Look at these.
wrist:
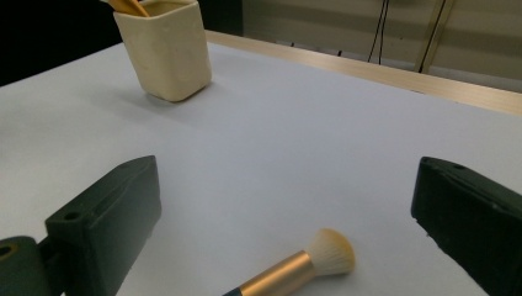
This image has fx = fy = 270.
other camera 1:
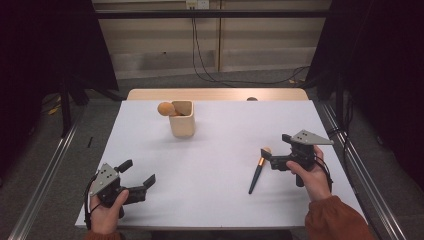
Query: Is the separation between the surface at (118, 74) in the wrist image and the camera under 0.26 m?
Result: Nope.
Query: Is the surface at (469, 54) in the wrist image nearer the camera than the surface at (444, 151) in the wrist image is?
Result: Nope.
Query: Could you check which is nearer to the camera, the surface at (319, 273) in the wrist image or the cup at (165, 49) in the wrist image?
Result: The surface at (319, 273) in the wrist image.
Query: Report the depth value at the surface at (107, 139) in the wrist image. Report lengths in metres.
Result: 0.304 m.
